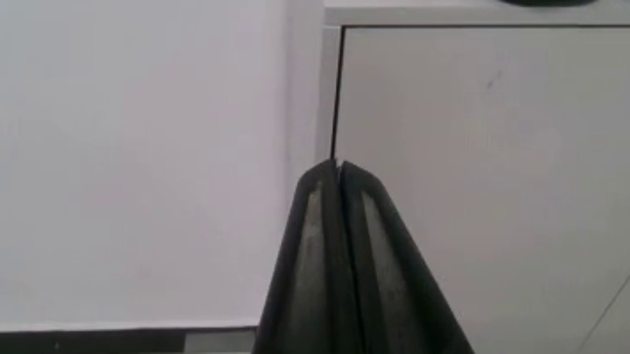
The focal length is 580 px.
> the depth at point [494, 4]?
approx. 27.0 cm
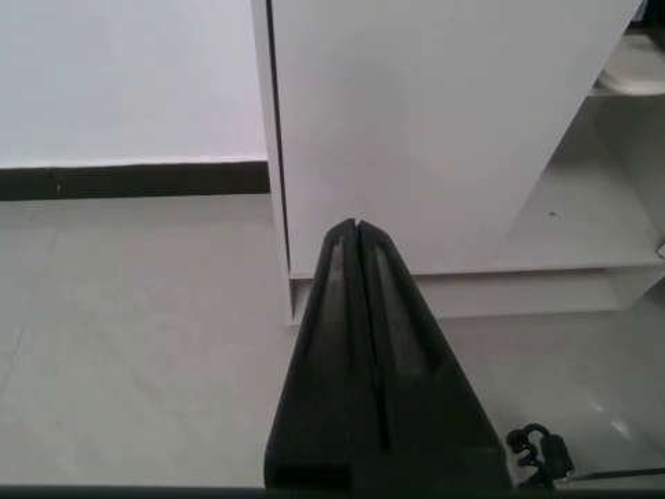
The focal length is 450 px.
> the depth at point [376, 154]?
approx. 36.4 cm
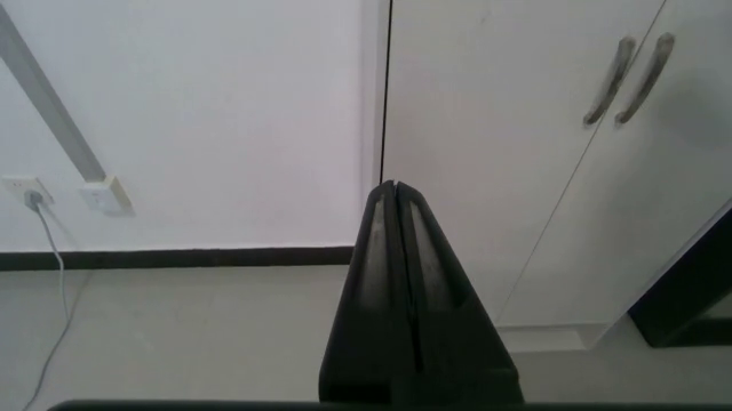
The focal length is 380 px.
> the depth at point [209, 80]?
approx. 59.6 cm
